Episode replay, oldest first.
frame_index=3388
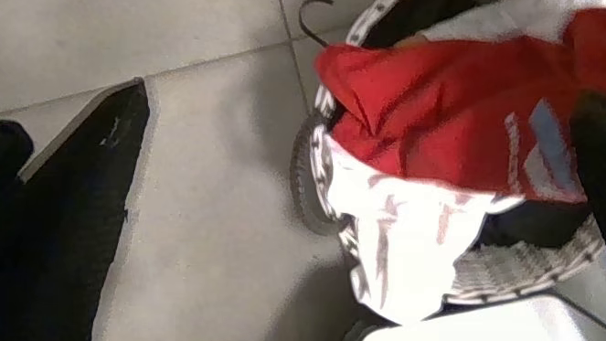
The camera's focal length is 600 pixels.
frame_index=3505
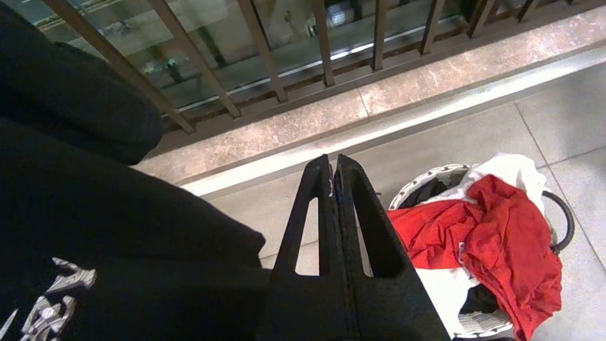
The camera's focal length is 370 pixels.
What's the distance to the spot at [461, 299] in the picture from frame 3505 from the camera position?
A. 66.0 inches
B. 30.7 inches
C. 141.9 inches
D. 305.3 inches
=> B
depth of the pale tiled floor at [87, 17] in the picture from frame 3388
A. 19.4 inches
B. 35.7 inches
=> B
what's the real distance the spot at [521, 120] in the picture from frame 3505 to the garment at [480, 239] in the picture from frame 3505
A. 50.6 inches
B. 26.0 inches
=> B
